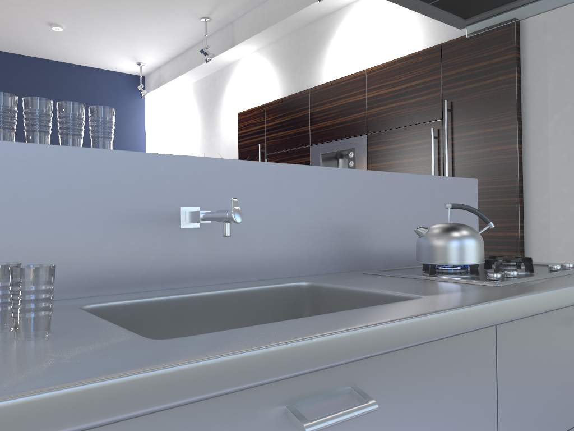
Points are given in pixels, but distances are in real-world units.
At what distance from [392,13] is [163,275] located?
3775mm

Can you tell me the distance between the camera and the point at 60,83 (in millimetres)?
7266

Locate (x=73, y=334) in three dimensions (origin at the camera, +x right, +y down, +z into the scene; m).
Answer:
(-0.37, 0.20, 0.85)

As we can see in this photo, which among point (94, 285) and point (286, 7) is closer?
point (94, 285)

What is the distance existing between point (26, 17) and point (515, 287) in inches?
244

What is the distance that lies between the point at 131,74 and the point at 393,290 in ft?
24.7

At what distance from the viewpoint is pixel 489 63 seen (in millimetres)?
3604

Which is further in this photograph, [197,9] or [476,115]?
[197,9]

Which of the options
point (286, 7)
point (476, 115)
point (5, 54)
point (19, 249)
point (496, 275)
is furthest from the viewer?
point (5, 54)

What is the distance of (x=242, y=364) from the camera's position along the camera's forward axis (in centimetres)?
72

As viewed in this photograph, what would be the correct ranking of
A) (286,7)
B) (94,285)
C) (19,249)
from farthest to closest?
(286,7), (94,285), (19,249)

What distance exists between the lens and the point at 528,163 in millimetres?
3439

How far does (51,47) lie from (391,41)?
477cm

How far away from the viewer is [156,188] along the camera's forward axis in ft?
4.64

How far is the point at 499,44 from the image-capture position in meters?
3.54

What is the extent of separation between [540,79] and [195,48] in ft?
15.1

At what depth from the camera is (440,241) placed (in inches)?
63.1

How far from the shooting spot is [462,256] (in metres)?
1.58

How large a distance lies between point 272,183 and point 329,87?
351 centimetres

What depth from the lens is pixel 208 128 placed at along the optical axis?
7007 millimetres

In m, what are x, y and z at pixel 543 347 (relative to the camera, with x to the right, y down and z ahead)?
(0.69, 0.35, 1.34)

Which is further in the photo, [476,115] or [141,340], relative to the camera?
[476,115]

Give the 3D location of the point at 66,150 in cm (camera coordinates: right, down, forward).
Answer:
(-56, -17, 127)
